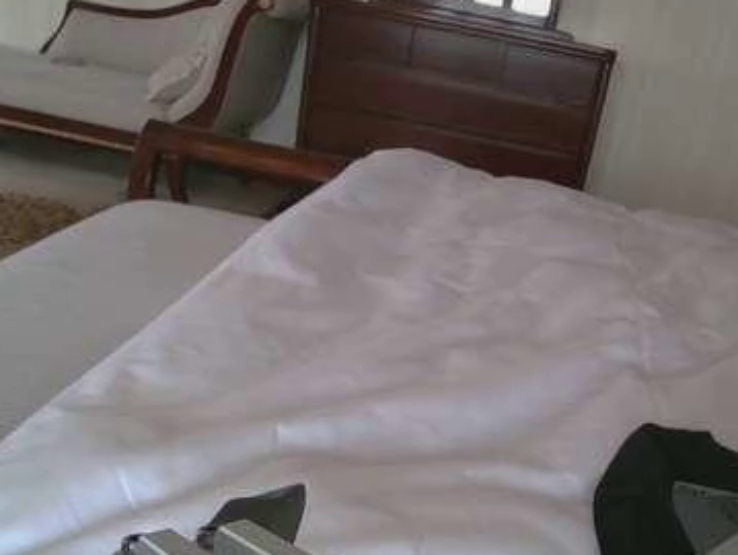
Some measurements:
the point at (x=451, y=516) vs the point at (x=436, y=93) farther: the point at (x=436, y=93)
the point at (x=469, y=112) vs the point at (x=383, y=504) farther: the point at (x=469, y=112)
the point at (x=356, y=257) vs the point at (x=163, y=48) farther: the point at (x=163, y=48)
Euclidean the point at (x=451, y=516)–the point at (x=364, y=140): 2.77 m
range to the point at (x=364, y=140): 3.20 m
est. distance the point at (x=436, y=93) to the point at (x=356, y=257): 2.20 m
